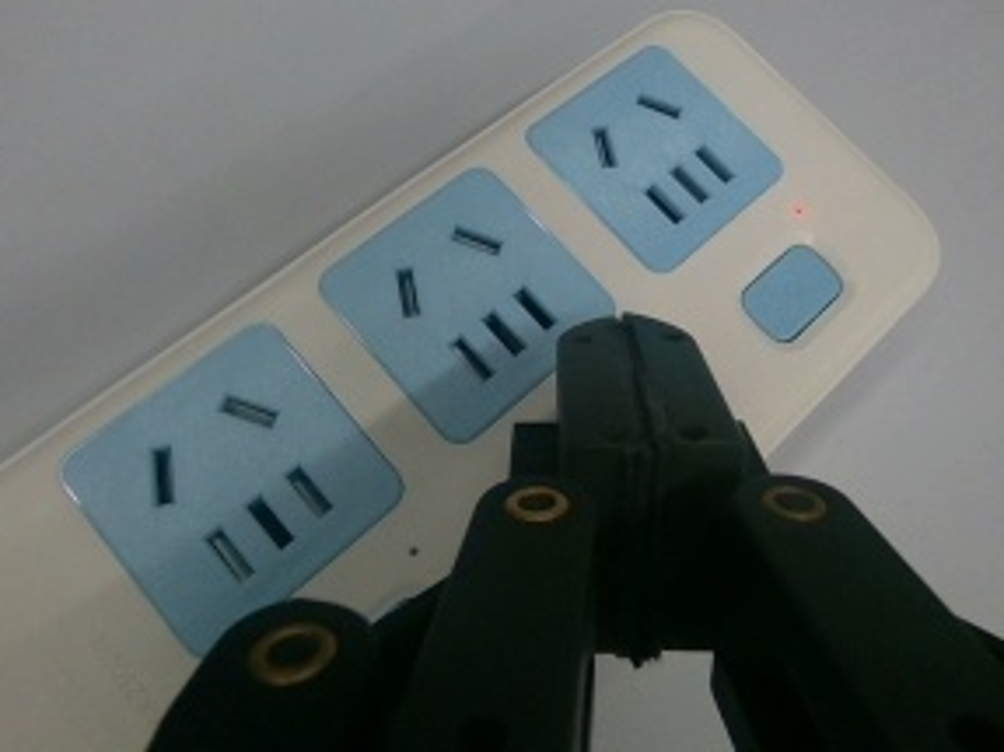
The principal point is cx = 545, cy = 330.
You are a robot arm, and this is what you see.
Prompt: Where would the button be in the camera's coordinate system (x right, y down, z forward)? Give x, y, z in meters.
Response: (0.041, -0.007, 0.125)

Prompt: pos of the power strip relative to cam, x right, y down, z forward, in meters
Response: (-0.037, 0.019, 0.104)

